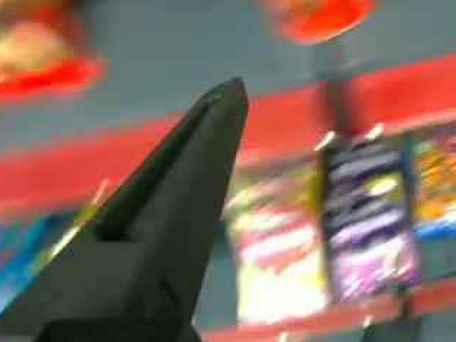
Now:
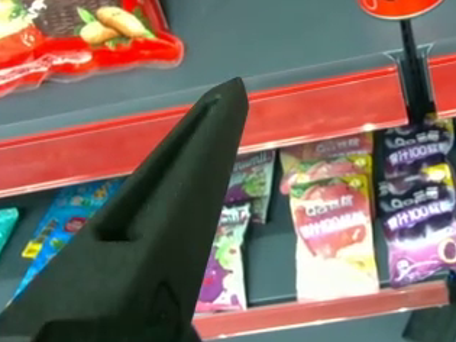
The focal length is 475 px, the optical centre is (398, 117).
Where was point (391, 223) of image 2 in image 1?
[339, 238]
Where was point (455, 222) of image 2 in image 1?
[402, 233]
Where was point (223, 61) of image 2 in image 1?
[143, 86]
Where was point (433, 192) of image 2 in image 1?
[378, 204]
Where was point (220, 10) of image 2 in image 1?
[141, 34]
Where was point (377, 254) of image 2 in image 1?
[327, 269]
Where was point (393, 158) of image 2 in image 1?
[337, 173]
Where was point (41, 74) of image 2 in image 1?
out of view
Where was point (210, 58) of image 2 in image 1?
[129, 83]
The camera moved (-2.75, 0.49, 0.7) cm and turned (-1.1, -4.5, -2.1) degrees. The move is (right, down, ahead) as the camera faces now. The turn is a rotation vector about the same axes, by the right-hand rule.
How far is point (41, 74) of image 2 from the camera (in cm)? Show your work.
Same point in image 1: out of view, so can't triangulate
Estimated depth ~ 33.9 cm
